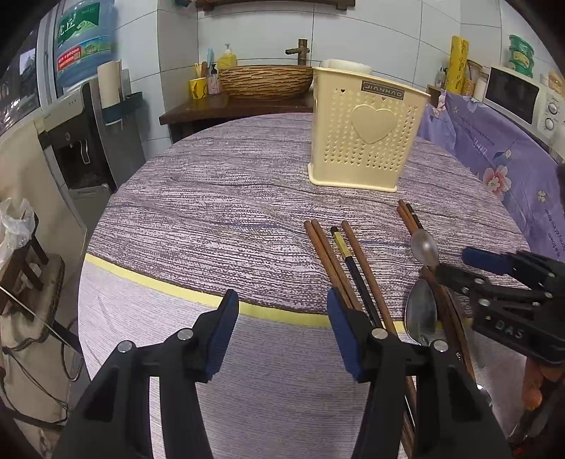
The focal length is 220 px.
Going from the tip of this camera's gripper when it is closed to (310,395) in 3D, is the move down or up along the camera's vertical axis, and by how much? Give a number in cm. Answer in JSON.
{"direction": "down", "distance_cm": 7.4}

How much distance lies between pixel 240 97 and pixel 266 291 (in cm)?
76.4

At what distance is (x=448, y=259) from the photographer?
0.656 feet

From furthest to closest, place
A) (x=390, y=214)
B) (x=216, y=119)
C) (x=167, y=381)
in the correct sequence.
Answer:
1. (x=216, y=119)
2. (x=390, y=214)
3. (x=167, y=381)

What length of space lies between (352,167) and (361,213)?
2.67 inches

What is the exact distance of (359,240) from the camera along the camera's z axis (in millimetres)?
220

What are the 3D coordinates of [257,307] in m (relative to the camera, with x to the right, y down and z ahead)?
(-0.021, 0.056, 0.167)

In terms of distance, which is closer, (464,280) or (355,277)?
(464,280)

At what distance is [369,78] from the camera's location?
17.2 centimetres

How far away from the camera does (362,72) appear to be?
1.654 feet

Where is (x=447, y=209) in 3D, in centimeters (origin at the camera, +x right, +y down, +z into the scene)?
(25.5, -4.2, 26.4)

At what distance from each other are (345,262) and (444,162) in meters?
0.426

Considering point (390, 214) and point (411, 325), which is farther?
point (390, 214)

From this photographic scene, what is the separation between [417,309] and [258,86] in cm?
77.0

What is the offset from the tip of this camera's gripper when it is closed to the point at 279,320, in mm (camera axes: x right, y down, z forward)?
(-2, 30, 29)

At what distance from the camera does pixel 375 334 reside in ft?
0.240

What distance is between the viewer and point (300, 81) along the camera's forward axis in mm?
638

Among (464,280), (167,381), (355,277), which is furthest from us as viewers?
(355,277)

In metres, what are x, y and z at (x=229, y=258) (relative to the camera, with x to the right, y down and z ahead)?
(-0.051, 0.020, 0.199)

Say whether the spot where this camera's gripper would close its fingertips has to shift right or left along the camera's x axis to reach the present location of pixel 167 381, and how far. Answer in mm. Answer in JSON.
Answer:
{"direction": "left", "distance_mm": 35}

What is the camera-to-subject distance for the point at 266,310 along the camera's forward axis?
165mm

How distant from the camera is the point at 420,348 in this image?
0.065m

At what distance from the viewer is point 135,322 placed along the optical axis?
14.6 centimetres

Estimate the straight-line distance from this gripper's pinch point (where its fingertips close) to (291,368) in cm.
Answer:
5.9

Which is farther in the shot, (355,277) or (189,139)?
(189,139)

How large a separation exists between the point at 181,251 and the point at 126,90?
886mm

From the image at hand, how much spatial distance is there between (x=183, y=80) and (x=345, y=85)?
0.947 meters
